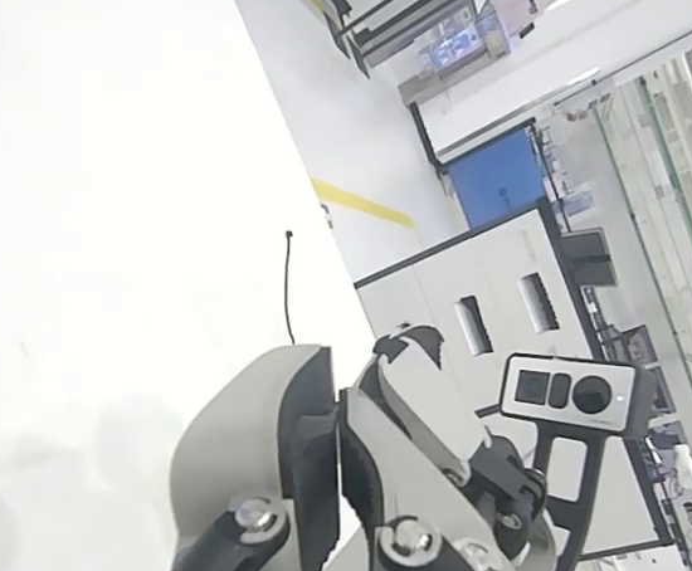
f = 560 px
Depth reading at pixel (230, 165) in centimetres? 46.7 cm
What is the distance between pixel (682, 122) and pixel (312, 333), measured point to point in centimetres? 432.2 cm
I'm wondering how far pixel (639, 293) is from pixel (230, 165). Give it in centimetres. 425.7 cm
